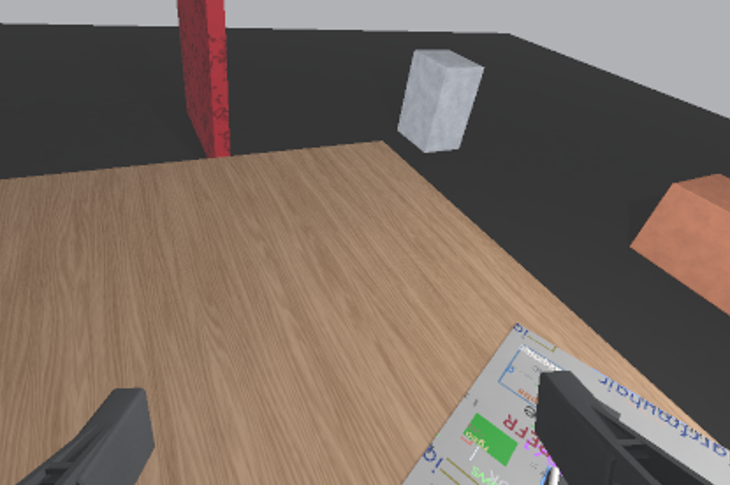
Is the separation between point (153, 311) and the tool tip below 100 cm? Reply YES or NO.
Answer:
YES
